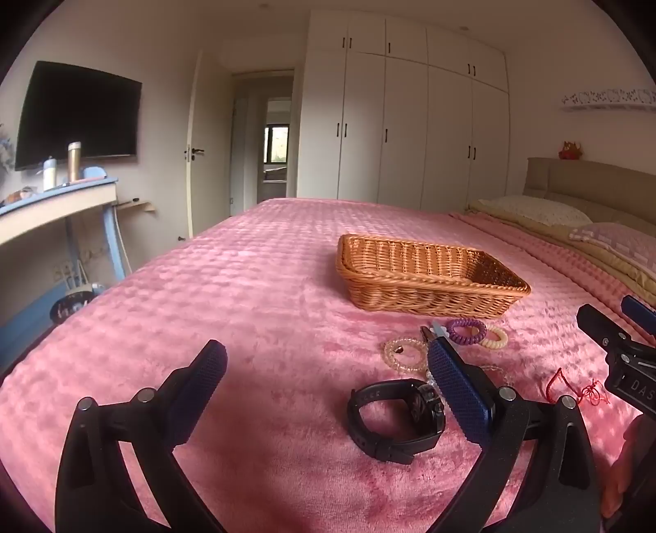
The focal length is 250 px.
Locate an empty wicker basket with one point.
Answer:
(431, 279)

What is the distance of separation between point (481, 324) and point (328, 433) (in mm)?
231

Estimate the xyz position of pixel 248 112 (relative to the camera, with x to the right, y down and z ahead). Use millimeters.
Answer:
(-1247, -2499, 3247)

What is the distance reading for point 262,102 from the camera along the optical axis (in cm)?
327.4

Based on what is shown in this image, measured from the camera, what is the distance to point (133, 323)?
0.237 m

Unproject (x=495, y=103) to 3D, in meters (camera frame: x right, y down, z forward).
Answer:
(1.676, -1.684, 1.691)

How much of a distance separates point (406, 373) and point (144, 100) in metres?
2.134

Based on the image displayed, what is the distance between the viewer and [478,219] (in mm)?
1270

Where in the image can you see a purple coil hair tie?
[465, 330]

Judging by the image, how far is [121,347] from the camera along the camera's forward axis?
19.5cm

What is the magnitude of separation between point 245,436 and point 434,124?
8.049 feet

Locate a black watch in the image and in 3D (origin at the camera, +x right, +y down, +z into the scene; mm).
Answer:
(395,414), at (53, 113, 171)

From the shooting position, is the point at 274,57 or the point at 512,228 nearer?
the point at 512,228

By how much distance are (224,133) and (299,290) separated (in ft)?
9.336

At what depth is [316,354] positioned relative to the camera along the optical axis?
0.237m

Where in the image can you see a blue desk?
(57, 204)

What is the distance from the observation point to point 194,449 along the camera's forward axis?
4.85 inches

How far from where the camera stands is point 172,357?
0.202 metres

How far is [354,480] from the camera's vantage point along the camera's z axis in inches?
4.65

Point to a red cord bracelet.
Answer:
(574, 388)

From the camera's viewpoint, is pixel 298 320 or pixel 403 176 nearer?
pixel 298 320

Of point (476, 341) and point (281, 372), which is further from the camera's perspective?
point (476, 341)

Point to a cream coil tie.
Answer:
(494,338)
